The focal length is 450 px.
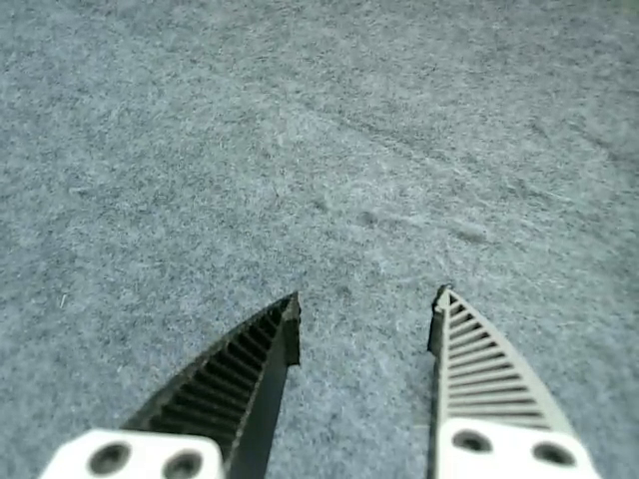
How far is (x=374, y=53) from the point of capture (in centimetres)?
24.2

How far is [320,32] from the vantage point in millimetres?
253

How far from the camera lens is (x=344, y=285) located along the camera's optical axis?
0.183 m

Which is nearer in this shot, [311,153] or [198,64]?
[311,153]

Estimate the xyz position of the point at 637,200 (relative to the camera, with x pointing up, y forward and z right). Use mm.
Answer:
(16, 189, 134)

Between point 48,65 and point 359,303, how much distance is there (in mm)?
228

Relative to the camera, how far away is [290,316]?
12.1cm

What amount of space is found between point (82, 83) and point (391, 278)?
202 mm

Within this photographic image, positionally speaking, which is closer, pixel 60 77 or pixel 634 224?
pixel 634 224

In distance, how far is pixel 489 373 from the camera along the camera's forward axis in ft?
0.308

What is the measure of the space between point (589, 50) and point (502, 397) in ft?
0.712

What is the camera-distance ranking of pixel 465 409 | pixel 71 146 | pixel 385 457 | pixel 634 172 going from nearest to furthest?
pixel 465 409
pixel 385 457
pixel 634 172
pixel 71 146

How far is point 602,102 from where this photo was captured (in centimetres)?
21.4

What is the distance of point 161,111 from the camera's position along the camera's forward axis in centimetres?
23.6

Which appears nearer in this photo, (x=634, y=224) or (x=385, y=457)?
(x=385, y=457)

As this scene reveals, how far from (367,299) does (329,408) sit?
43 millimetres

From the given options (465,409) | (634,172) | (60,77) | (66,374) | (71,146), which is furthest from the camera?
(60,77)

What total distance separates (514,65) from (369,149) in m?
0.089

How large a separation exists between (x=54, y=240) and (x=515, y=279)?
0.199 metres

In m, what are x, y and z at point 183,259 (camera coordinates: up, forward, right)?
(-0.009, 0.194, -0.059)

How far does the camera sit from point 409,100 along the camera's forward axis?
0.737ft

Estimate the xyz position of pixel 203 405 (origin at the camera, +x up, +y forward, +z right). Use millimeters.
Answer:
(-33, 88, -23)

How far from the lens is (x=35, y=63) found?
0.858 feet
